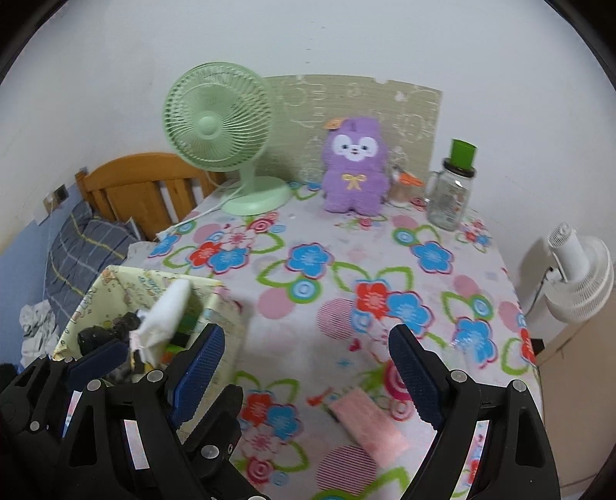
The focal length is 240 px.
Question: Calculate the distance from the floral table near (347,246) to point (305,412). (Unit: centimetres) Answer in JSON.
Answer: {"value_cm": 28.2}

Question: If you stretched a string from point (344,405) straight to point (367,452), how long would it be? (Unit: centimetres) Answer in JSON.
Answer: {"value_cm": 6.0}

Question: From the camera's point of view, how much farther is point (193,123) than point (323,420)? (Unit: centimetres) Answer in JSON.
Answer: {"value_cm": 11.2}

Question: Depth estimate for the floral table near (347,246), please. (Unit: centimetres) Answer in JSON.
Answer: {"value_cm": 41.4}

